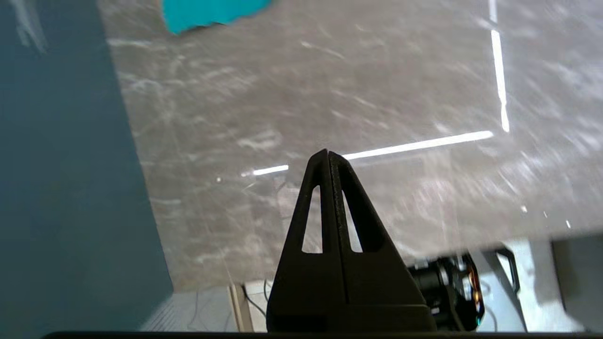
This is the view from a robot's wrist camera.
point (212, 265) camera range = 12.1 in
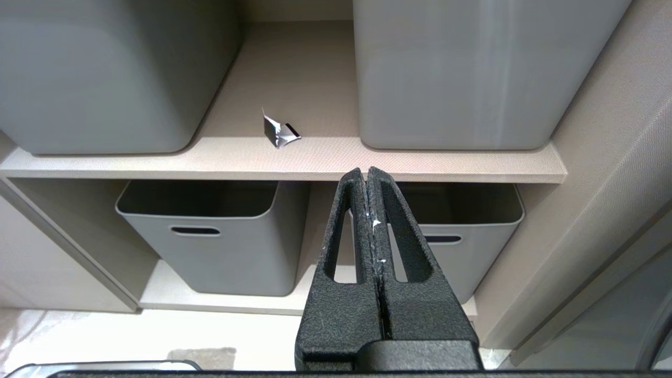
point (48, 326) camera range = 29.4 in
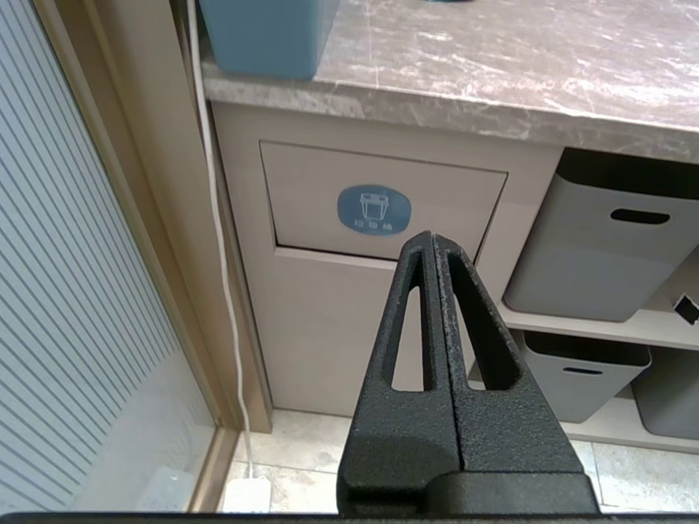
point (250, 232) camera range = 27.6 in
